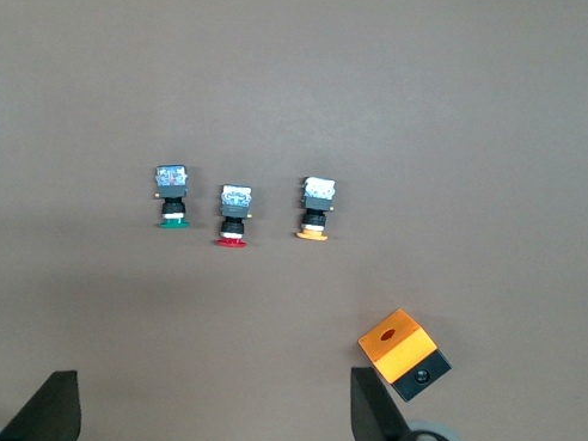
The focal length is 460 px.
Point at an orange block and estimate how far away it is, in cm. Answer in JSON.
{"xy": [398, 343], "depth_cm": 54.5}
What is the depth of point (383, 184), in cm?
59.8
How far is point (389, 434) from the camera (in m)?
0.115
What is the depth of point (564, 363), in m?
0.624
